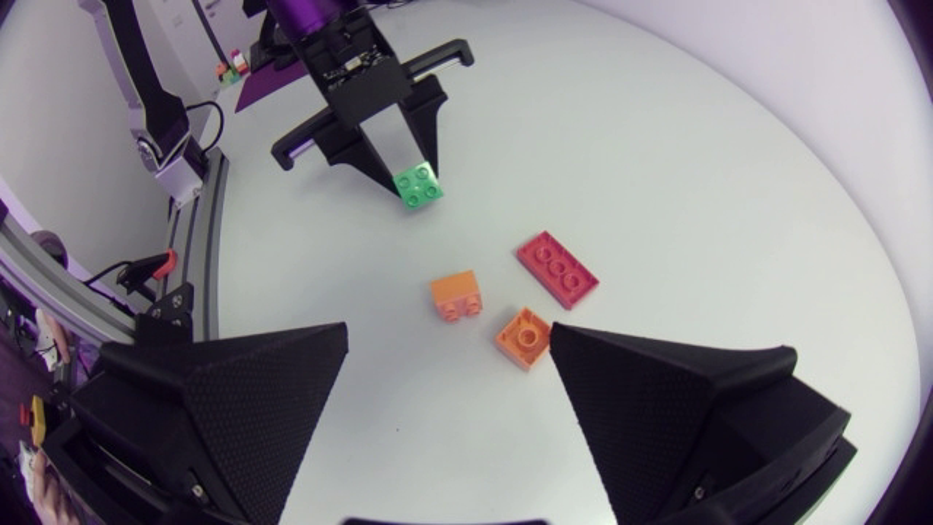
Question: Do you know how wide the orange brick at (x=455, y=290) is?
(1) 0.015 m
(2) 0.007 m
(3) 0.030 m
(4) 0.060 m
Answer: (3)

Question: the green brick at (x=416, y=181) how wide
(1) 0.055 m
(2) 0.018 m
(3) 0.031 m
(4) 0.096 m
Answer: (3)

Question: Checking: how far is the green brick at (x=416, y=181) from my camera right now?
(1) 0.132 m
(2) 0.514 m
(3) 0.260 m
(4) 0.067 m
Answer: (3)

